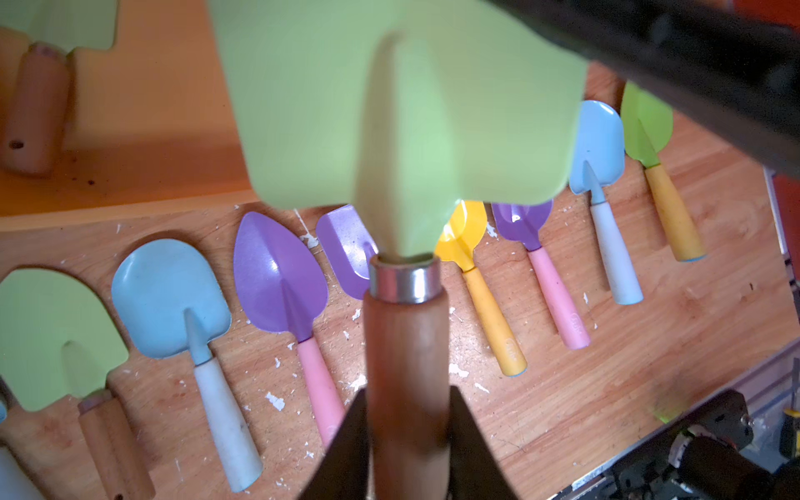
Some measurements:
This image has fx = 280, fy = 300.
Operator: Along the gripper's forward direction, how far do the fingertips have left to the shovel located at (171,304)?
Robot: 4.7 in
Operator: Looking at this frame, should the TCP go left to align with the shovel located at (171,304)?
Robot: yes
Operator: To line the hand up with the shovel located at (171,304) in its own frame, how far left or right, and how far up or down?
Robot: left: 7.5 in and down: 2.3 in
